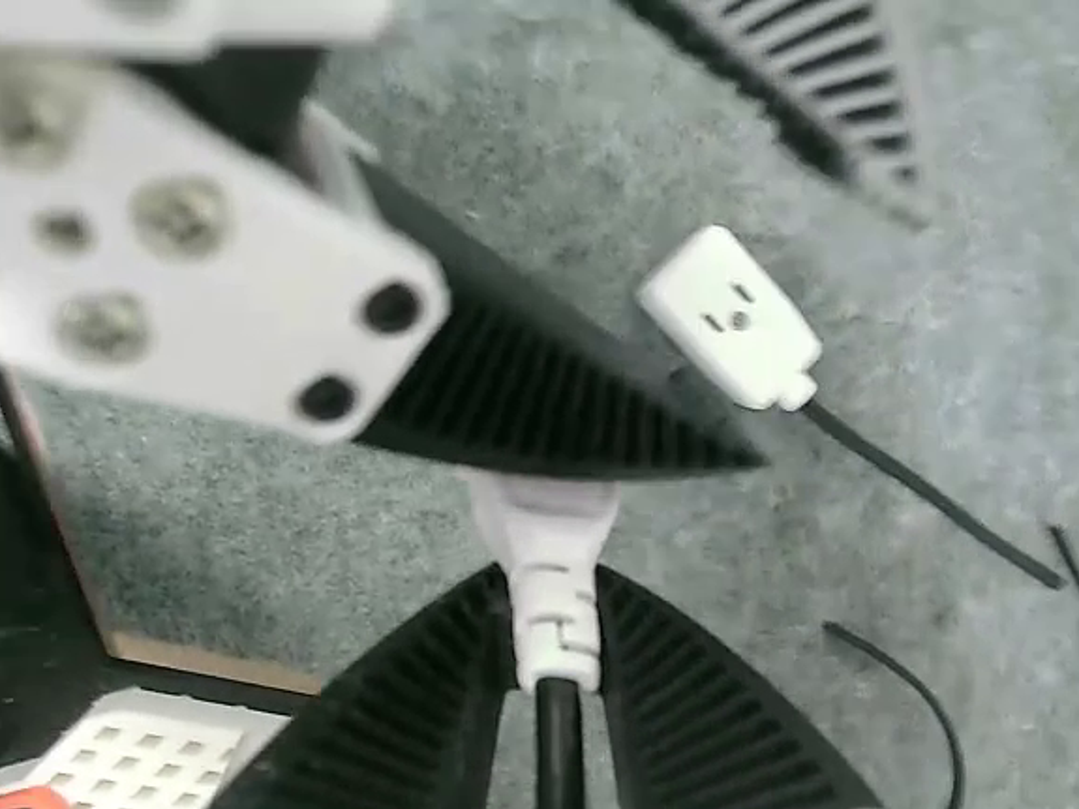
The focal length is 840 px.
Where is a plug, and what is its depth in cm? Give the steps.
Location: (717, 305)
Edges: (672, 254), (806, 401)
Apparent size = √((806 − 672)² + (401 − 254)²) = 199 px
True size ≈ 6.0 cm
Distance = focal length × true size ÷ apparent size = 840 × 6.0 ÷ 199 = 25.3 cm
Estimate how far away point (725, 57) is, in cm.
8.9
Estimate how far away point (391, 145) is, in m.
0.24
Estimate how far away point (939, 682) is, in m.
0.31
